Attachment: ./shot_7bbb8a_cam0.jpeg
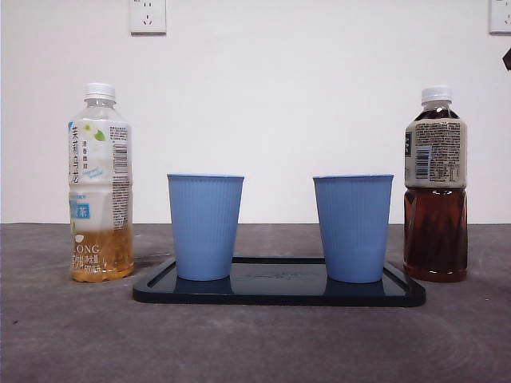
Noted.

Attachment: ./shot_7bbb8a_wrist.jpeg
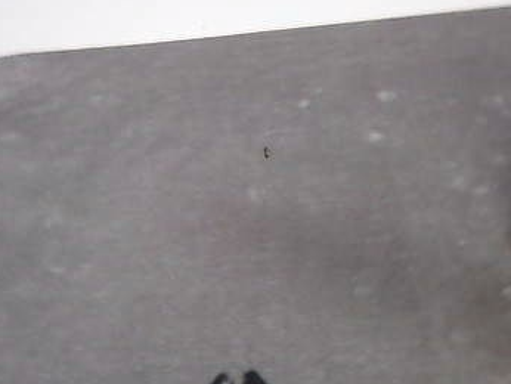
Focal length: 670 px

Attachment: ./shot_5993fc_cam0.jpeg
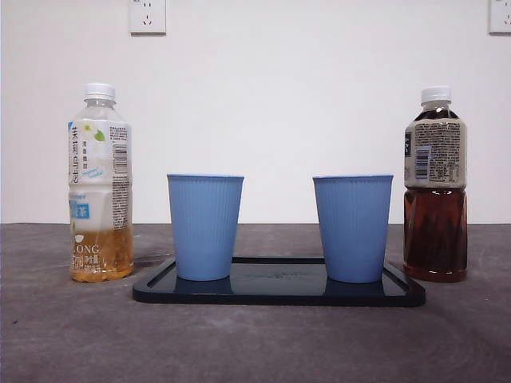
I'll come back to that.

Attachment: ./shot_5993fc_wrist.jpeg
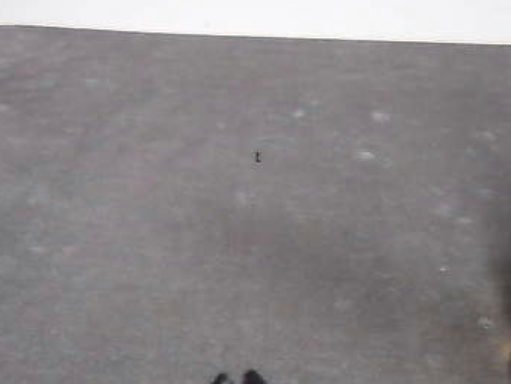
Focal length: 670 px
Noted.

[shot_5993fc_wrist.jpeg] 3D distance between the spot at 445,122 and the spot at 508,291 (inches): 8.1
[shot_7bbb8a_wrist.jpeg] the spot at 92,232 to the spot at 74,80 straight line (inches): 10.8
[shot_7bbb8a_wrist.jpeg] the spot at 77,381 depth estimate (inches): 11.4
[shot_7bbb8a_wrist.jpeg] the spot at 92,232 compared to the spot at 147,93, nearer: spot at 92,232
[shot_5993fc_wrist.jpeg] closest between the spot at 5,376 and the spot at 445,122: spot at 5,376
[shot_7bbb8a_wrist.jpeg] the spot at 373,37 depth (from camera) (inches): 25.3
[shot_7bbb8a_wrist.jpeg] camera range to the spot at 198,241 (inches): 14.8
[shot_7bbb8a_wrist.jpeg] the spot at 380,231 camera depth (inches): 14.5
